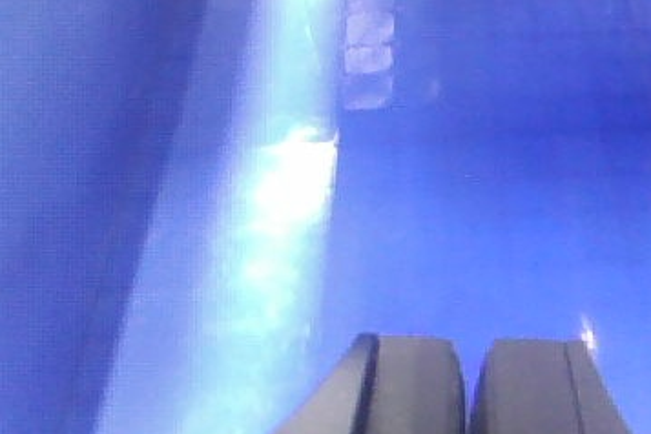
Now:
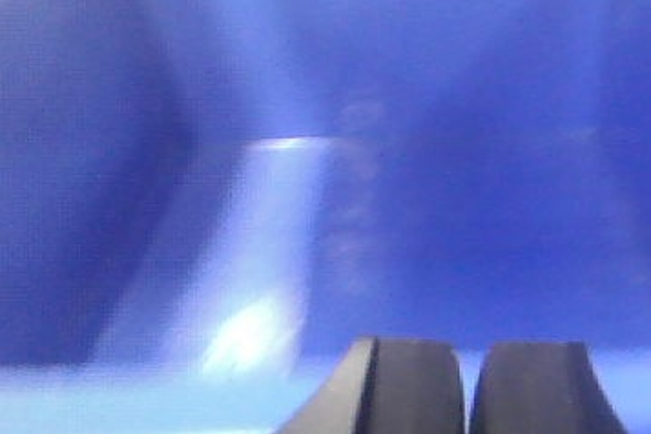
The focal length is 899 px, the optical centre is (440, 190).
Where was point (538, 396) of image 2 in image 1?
on the gripper
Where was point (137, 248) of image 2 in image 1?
[164, 128]
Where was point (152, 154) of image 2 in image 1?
[164, 15]
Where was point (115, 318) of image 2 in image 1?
[153, 211]
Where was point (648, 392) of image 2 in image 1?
out of view
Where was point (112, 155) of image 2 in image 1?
[126, 36]
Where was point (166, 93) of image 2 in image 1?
out of view
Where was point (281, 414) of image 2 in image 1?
out of view
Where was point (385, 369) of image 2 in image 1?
on the gripper
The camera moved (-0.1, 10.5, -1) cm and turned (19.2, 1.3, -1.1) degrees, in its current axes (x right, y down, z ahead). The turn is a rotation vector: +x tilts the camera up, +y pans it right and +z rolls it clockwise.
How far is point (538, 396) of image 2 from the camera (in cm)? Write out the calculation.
Match in image 1: it moves with the camera, so can't triangulate
Estimated depth ≈ 10.3 cm
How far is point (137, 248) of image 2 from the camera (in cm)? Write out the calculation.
Match in image 1: (164, 128)
Lens distortion: small
With the camera's turn undone = (164, 128) rotated by (-19.2, -1.3, 1.1) degrees = (130, 430)
Disparity in y = 430 − 248 = 182 px
Pixels from centre = 430 − 190 = 240 px
Depth = (focal length × move down − pixels from centre × move ahead) / disparity = (899 × 10.5 − 240 × (-1)) / 182 = (9439.5 − (-240)) / 182 = 9679.5 / 182 = 53.2 cm
